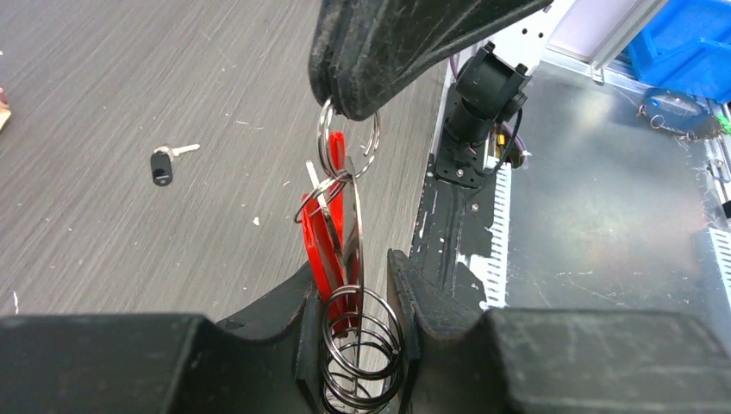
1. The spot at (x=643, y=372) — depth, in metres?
That's 0.03 metres.
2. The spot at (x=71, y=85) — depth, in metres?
That's 0.49 metres.
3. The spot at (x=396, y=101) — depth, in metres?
That's 0.59 metres.
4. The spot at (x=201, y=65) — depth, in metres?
That's 0.55 metres.
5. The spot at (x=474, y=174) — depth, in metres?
That's 0.54 metres.
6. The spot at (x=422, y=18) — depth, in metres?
That's 0.08 metres.
